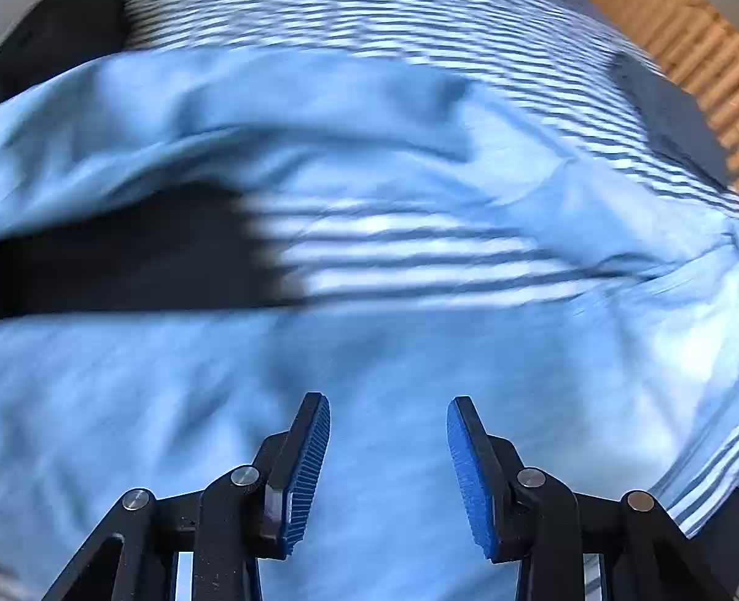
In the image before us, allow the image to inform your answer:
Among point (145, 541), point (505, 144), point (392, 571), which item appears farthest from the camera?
point (505, 144)

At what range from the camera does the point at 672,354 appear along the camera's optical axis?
0.994ft

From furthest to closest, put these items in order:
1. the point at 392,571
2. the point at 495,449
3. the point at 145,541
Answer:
the point at 392,571
the point at 495,449
the point at 145,541

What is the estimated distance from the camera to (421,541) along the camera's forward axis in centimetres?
22.9

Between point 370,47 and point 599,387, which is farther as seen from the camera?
point 370,47

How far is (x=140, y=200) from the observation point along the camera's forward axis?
266mm

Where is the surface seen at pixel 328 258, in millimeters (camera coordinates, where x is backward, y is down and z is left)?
(-308, -34, 33)

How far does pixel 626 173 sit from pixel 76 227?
0.641m

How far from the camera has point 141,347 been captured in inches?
9.58

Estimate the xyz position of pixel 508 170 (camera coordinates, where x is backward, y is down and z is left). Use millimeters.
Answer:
(-316, -119, -126)

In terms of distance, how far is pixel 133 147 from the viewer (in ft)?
0.920

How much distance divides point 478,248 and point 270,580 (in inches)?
12.64

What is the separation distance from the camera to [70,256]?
226mm

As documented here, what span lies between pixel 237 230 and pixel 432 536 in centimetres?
28.0

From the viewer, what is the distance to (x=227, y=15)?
402mm

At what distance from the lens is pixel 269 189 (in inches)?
12.47

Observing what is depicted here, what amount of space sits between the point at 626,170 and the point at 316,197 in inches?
17.13

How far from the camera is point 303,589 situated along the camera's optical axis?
204 mm

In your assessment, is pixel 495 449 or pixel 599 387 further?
pixel 599 387

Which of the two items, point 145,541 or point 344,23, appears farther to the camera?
point 344,23

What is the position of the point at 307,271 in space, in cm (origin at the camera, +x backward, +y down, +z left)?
(-30.0, -2.3, 4.9)

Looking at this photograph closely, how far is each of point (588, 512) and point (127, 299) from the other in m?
0.288

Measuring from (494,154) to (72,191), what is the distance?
369mm
